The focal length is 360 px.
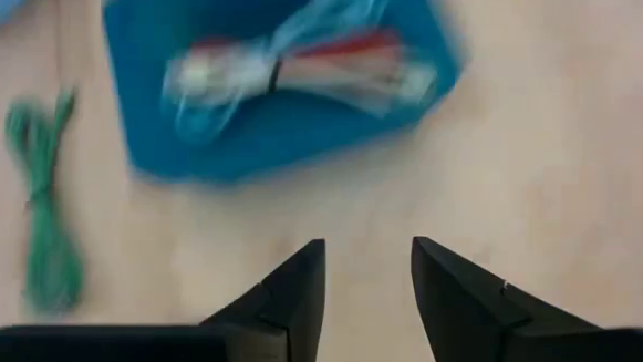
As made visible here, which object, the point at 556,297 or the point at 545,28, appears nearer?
the point at 556,297

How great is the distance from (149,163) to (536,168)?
24.7 cm

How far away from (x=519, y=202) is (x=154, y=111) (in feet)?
0.806

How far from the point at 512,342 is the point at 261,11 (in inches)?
10.04

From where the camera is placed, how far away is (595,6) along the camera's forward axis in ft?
0.852

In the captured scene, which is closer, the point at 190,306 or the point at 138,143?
the point at 138,143

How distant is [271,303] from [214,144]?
0.652ft

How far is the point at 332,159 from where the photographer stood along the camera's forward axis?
25.4 centimetres

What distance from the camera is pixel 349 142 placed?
24.2cm

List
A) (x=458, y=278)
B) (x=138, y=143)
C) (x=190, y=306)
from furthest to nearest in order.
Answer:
(x=190, y=306) → (x=138, y=143) → (x=458, y=278)

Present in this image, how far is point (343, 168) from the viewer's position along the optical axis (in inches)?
9.90

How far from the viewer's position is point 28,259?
259 mm

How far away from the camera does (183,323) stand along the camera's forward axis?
0.239 m

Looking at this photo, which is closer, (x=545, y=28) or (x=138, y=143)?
(x=138, y=143)

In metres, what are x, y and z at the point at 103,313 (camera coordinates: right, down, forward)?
(-0.149, 0.091, 0.246)

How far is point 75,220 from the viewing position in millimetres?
263

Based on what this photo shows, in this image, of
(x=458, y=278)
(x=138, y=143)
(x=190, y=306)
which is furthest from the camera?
(x=190, y=306)

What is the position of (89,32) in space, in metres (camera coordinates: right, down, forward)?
(-0.189, -0.121, 0.298)

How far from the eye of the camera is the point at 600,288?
218 millimetres

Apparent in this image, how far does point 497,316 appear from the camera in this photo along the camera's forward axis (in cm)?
5.9

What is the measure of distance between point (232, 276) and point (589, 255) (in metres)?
0.234

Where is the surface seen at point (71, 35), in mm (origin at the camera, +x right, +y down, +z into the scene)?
(-204, -118, 299)

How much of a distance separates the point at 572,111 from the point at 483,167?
0.249 ft
